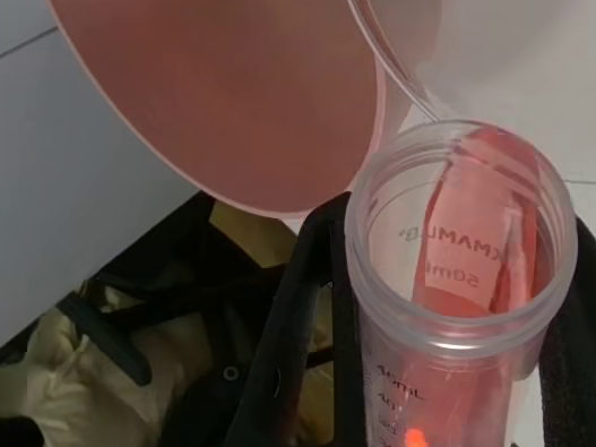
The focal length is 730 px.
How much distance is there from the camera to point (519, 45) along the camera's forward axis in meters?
0.244

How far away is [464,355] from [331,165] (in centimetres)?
16.1

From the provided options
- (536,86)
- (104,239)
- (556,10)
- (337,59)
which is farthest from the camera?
(104,239)

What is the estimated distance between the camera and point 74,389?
101.9cm

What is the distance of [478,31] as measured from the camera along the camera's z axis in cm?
25.3

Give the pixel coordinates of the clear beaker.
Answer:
(593,16)

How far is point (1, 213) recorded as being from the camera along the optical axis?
54.1cm

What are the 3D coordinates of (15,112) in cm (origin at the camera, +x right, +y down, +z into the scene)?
(-16.9, -6.7, 46.5)

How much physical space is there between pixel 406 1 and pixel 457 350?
0.134 m

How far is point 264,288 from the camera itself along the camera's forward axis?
1.131 meters

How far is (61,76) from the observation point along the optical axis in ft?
1.565

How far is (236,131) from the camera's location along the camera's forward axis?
286mm

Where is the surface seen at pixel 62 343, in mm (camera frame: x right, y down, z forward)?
(-321, 167, 1047)

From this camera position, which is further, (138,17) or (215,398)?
(215,398)

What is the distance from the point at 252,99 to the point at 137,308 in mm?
782

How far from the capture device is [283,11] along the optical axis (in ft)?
0.952

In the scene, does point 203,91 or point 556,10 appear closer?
point 556,10

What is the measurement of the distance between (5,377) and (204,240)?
34.2cm
